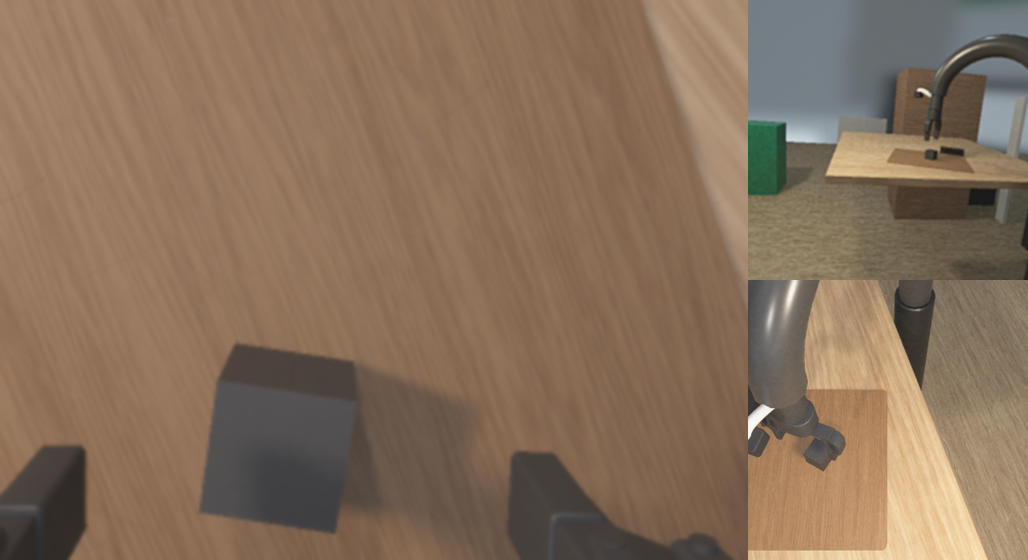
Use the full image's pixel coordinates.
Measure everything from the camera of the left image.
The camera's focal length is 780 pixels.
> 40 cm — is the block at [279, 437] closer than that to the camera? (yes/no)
yes
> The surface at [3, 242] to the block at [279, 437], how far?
about 10.5 cm
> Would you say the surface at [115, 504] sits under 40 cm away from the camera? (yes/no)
yes
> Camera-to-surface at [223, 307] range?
about 23.9 cm
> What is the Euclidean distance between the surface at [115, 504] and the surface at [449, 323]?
about 12.1 cm
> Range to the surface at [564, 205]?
about 23.8 cm
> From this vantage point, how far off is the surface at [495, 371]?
about 24.6 cm
